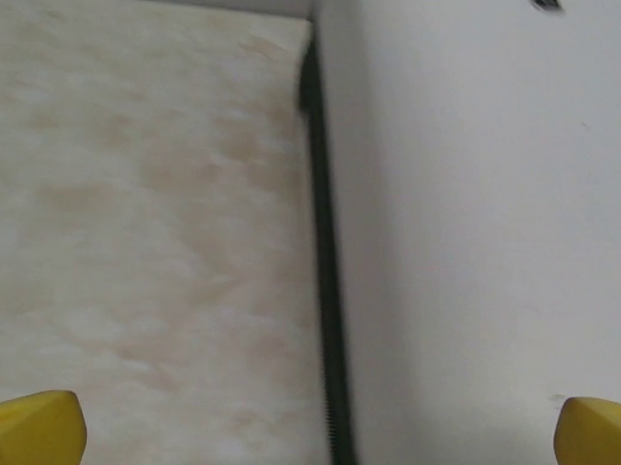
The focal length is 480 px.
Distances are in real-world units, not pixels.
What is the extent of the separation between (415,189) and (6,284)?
310mm

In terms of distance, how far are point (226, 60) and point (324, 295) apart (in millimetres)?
336

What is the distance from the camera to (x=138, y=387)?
0.317m

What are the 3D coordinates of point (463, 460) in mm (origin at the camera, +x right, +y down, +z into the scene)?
(47, 70, 141)

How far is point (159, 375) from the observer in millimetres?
323

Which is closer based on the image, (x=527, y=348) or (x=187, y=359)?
(x=527, y=348)

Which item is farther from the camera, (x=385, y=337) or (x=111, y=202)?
(x=111, y=202)

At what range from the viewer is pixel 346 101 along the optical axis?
9.78 inches

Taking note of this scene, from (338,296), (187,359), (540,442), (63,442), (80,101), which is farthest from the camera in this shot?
(80,101)

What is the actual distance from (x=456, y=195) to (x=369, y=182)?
1.89 inches

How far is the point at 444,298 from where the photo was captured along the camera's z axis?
15.9 cm

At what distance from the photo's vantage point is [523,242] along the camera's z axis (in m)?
0.160

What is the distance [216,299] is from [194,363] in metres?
0.051

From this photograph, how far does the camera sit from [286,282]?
14.73 inches

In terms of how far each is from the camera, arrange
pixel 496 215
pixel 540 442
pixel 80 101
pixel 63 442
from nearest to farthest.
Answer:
pixel 63 442, pixel 540 442, pixel 496 215, pixel 80 101

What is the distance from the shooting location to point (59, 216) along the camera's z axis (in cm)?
37.6

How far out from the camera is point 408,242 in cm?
17.7

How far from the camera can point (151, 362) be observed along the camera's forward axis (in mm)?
327

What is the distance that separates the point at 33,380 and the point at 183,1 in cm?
42.0

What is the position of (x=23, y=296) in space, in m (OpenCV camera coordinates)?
(-0.205, 0.046, 0.338)

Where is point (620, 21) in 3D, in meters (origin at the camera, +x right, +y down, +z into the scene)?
(0.152, -0.103, 0.231)

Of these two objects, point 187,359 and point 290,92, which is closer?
point 187,359

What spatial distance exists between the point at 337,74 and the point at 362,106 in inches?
2.17
